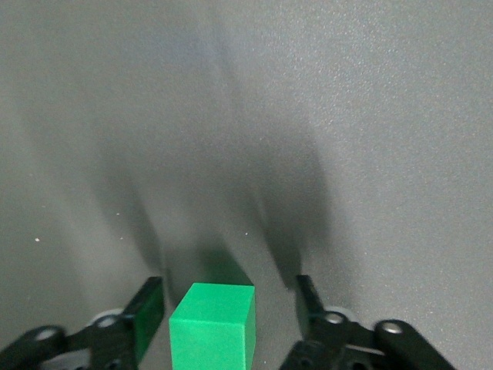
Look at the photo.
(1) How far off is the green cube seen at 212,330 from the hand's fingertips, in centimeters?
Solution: 3.6
